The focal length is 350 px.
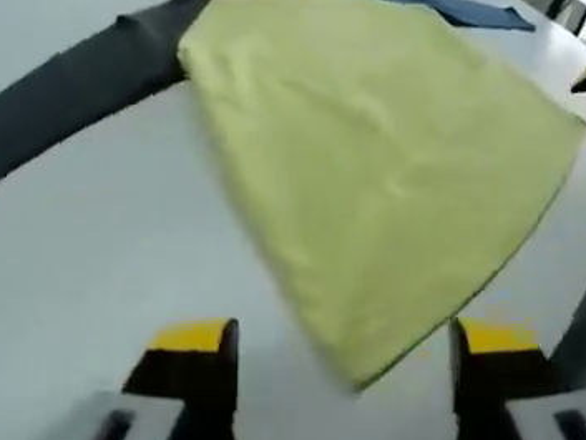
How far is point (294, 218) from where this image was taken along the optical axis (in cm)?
18.4

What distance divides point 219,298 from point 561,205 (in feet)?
0.820

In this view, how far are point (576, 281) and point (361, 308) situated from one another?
0.508 feet

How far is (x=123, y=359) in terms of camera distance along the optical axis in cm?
13.4

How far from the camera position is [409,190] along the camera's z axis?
0.204 metres

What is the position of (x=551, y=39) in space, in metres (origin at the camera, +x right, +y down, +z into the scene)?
(0.492, -0.337, 0.465)

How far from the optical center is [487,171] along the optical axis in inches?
8.71

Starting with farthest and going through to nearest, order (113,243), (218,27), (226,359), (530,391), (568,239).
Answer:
1. (218,27)
2. (568,239)
3. (113,243)
4. (226,359)
5. (530,391)

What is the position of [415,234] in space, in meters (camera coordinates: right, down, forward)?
(0.068, 0.009, 0.186)

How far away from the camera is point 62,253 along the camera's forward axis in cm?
15.7

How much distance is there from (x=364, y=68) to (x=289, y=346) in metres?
0.232

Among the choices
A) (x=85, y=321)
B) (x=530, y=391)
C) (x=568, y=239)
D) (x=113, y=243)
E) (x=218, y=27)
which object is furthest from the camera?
(x=218, y=27)

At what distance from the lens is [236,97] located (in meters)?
0.230

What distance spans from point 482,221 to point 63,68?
0.356 metres

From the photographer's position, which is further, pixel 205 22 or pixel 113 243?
pixel 205 22

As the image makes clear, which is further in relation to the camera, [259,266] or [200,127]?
[200,127]

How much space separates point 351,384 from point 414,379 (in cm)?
3.0

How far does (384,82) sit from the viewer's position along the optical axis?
0.267 m

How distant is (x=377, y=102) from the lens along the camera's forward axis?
25.0cm

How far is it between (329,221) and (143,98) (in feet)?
0.537

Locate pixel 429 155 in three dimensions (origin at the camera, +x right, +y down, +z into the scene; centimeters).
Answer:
(9.3, -4.3, 22.3)

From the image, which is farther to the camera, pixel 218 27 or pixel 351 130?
pixel 218 27

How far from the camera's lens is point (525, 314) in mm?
161
